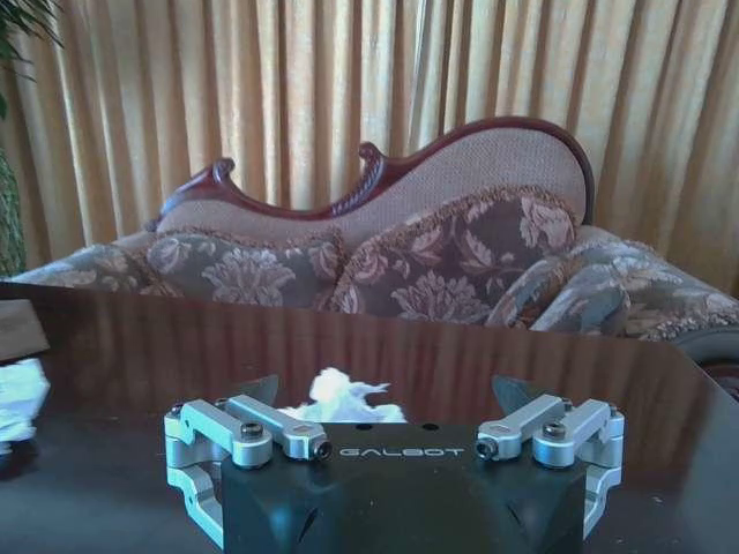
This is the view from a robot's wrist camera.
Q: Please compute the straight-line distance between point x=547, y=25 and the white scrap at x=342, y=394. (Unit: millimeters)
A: 2119 mm
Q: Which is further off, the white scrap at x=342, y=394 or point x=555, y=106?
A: Point x=555, y=106
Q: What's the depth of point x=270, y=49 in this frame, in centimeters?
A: 205.3 cm
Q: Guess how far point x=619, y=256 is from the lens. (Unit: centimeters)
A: 120.6 cm
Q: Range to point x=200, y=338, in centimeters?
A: 48.0 cm
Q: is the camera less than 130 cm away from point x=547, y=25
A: No
